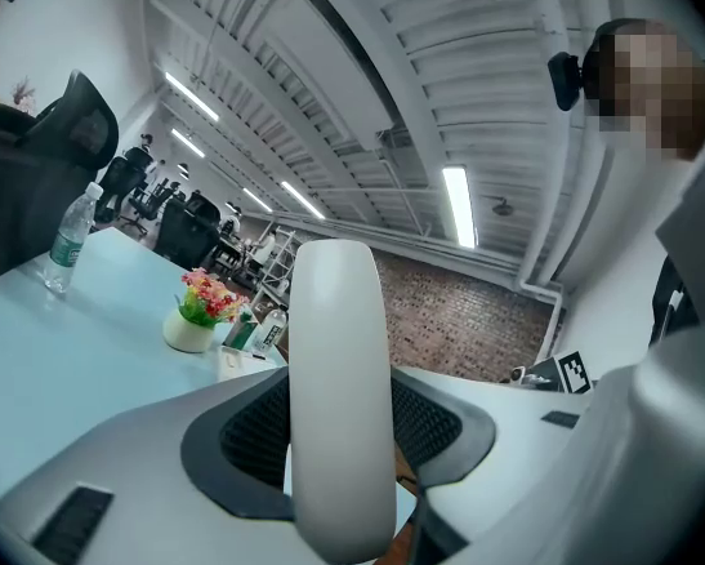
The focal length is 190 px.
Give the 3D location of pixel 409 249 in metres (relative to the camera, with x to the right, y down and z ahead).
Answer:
(1.058, -0.605, 3.521)

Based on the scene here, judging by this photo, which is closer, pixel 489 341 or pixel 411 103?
pixel 411 103

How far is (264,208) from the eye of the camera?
16.882ft

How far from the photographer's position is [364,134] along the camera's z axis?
174.5cm

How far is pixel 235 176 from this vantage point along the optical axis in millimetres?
4312

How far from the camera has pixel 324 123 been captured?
221.6cm

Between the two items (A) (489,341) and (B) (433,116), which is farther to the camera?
(A) (489,341)

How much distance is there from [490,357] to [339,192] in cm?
397.4

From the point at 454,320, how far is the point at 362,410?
3248mm

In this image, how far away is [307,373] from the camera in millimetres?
98

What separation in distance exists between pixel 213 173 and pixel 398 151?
15.840ft

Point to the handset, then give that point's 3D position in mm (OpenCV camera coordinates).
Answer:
(342,381), at (-5, 52, 97)

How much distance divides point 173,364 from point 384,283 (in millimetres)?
3635

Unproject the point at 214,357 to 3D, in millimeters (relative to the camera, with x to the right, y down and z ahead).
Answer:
(-354, 201, 424)

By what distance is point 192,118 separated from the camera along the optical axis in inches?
110.23

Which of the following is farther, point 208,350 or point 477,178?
point 477,178

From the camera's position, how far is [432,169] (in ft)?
6.038

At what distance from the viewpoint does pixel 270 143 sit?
10.678 feet
